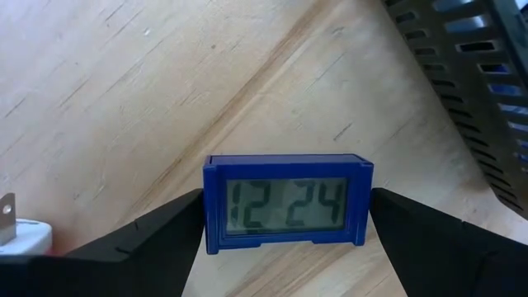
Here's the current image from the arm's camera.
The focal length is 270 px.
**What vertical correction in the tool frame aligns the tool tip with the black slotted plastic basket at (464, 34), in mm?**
up: 61

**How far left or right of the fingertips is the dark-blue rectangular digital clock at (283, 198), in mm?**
left: 4

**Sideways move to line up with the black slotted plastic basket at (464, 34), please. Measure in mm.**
right: 44

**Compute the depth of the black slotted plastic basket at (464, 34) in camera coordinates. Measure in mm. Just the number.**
72

